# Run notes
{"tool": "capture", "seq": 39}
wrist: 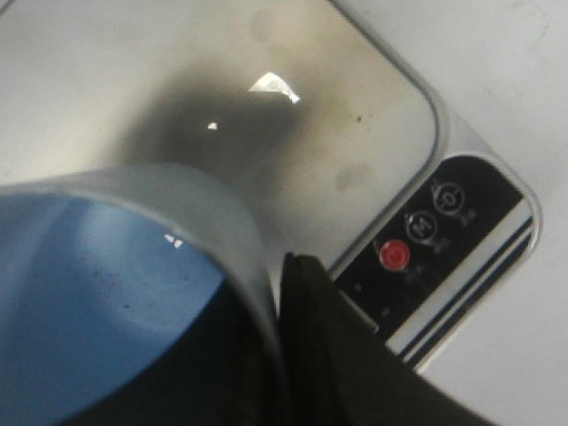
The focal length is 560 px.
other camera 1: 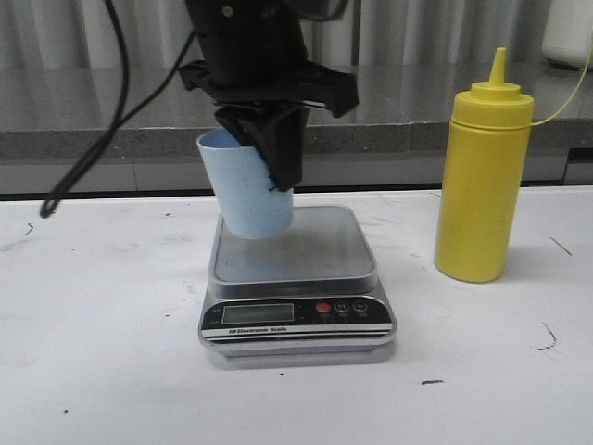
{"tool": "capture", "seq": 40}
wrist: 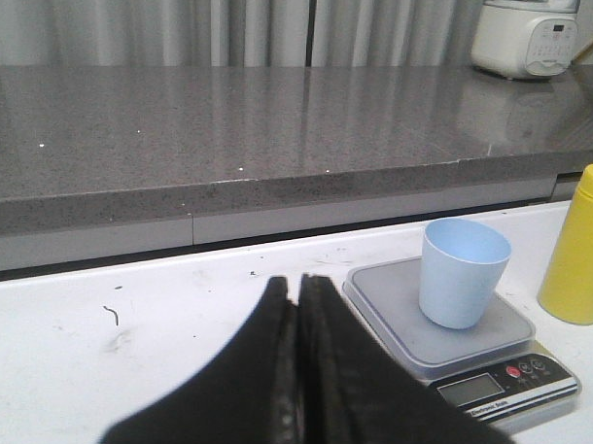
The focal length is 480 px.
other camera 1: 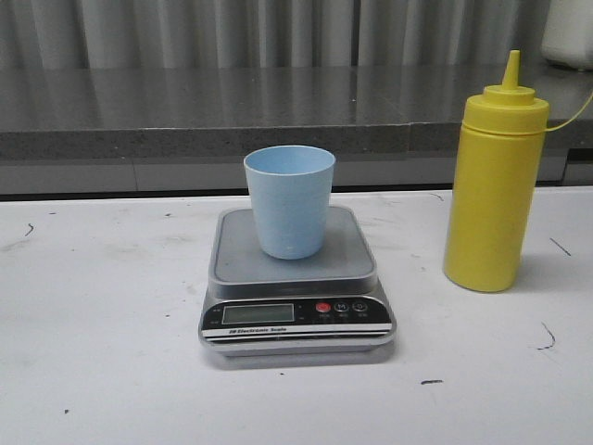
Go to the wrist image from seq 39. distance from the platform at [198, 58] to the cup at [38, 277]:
8.4 centimetres
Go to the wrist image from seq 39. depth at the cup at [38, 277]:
16.8 centimetres
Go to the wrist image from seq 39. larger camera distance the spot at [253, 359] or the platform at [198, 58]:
the platform at [198, 58]
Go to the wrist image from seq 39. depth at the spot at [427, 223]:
21.1 centimetres
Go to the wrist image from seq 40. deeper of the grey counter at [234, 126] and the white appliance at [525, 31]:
the white appliance
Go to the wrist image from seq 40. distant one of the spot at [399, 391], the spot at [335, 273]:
the spot at [335, 273]
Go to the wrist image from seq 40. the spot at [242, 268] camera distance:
57.3 centimetres
